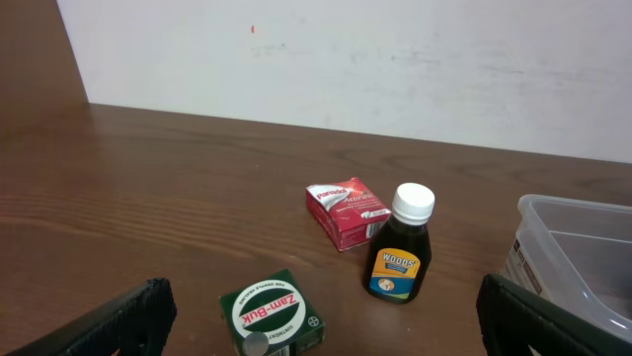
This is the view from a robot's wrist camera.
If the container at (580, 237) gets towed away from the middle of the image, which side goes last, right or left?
left

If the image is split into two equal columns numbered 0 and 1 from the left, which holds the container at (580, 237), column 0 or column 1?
column 1

